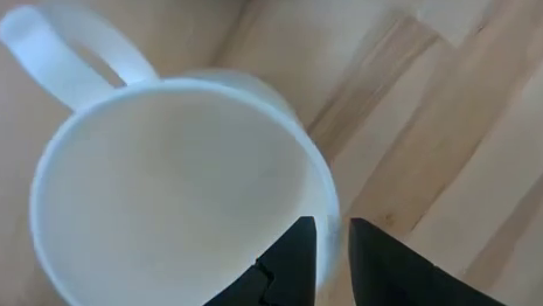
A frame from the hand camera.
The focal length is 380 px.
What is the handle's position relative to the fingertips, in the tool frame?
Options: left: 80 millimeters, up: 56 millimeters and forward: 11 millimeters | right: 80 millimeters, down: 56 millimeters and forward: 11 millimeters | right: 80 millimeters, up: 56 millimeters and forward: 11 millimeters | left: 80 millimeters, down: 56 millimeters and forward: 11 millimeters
left: 80 millimeters, up: 56 millimeters and forward: 11 millimeters
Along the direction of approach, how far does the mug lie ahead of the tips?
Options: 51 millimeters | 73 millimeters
73 millimeters
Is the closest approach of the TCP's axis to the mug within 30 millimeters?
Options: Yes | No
No
